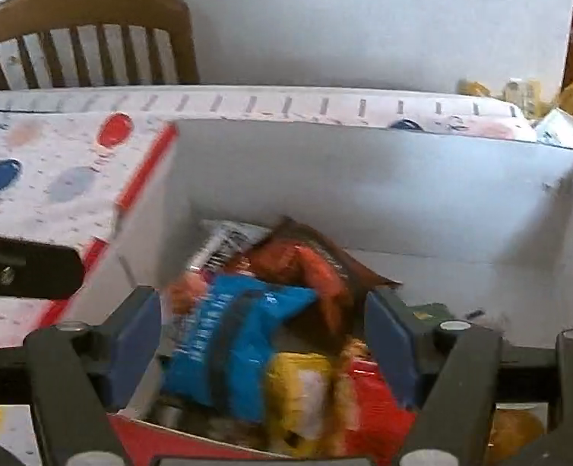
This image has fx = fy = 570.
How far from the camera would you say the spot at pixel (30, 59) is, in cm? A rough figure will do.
94
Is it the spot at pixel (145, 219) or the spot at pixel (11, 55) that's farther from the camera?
spot at pixel (11, 55)
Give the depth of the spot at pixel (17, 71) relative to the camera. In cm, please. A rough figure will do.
95
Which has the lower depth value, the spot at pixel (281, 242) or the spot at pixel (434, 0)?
spot at pixel (281, 242)
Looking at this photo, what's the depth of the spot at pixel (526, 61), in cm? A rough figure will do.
116
